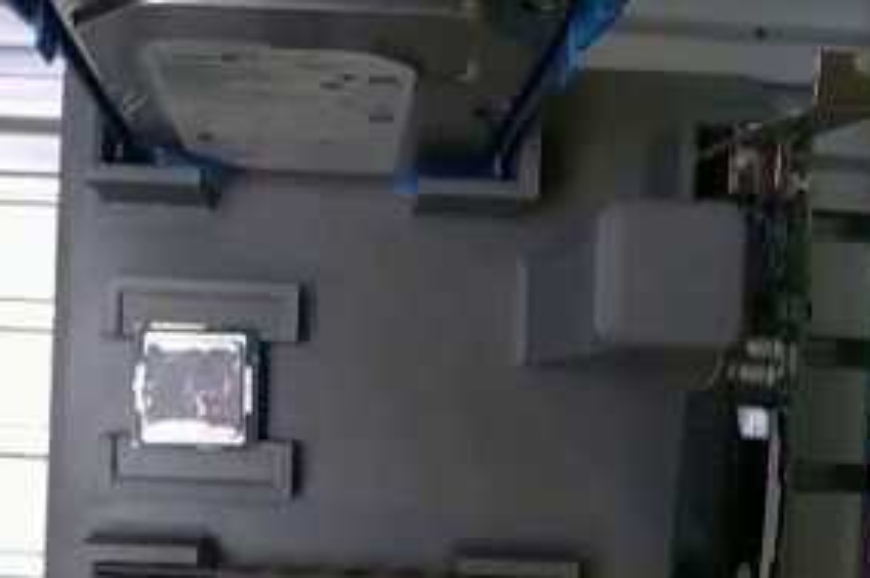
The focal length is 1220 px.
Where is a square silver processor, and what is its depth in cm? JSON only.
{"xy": [192, 373], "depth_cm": 35.7}
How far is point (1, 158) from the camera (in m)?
0.374
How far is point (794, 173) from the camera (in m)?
0.294
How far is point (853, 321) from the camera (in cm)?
37.8
